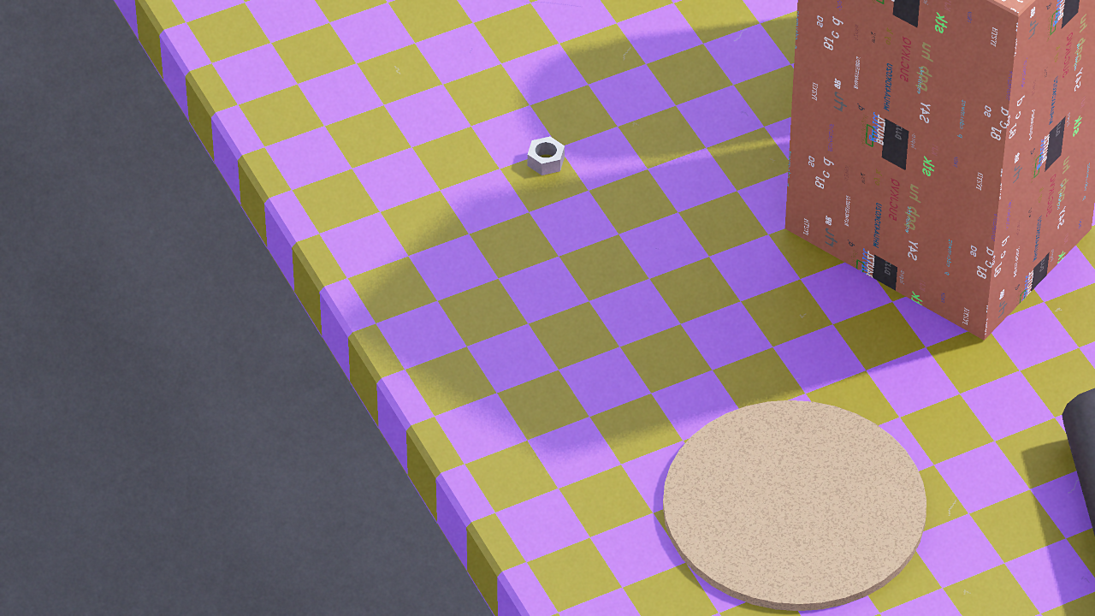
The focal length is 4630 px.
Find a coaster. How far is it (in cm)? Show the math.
Location: (794, 505)
Edges: (663, 505), (926, 505)
Size in the image = 926 − 663 = 263 px
True size ≈ 9.4 cm
Depth = focal length × true size / size in the image = 4630 × 9.4 / 263 = 165.5 cm
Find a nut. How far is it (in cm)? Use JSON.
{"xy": [544, 149], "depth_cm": 177.9}
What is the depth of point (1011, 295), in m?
1.718
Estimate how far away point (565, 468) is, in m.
1.677
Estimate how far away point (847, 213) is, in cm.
172.3
